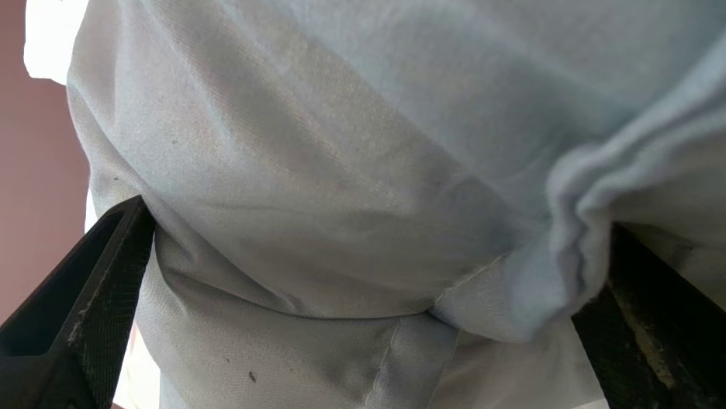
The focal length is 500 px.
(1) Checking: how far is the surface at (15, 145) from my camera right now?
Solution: 2.01 metres
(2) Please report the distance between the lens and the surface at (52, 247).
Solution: 2.02 metres
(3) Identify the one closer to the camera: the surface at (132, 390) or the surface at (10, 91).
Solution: The surface at (132, 390)
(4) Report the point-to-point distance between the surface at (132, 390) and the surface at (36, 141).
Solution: 1.76 metres
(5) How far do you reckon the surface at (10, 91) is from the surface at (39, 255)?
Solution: 0.73 metres
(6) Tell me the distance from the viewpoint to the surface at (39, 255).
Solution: 2.00 metres
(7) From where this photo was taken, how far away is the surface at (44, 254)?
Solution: 2.00 metres
